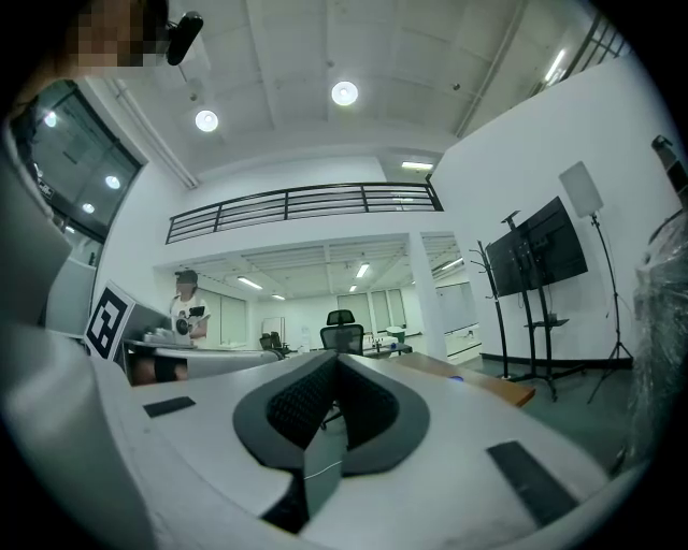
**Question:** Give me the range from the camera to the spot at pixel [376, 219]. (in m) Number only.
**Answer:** 2.61

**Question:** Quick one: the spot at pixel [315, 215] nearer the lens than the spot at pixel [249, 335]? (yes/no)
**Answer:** Yes

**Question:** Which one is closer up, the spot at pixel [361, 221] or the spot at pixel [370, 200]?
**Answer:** spot at pixel [361, 221]

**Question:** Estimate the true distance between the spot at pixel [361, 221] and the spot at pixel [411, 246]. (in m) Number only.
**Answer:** 0.93

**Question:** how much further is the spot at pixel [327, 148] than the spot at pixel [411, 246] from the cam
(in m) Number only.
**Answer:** 0.63

